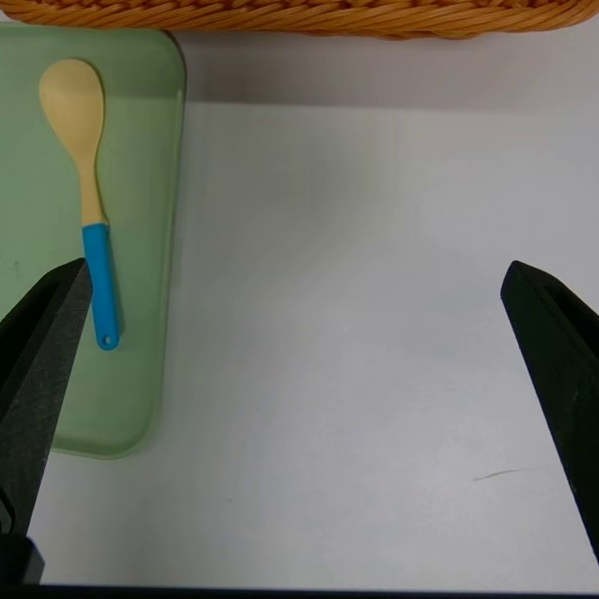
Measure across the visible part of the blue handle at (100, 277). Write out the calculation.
Real size ≈ 7.7 cm
Opposite edges: (94, 223), (108, 349)
Size in pixels = sqrt((108 - 94)^2 + (349 - 223)^2) = 127 px
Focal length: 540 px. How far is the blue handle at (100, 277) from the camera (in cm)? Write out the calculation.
Depth = focal length * real size / size in pixels = 540 * 7.7 / 127 = 32.7 cm
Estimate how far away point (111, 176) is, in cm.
34.0
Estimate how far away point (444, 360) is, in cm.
30.8
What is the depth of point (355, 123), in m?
0.316
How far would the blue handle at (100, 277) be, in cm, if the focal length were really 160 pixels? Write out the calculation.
Depth = focal length * real size / size in pixels = 160 * 7.7 / 127 = 9.7 cm
